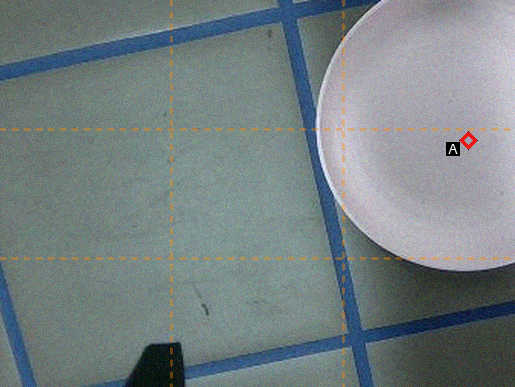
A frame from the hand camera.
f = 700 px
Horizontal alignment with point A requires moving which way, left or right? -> In this image, point A sits on the gripper's right.
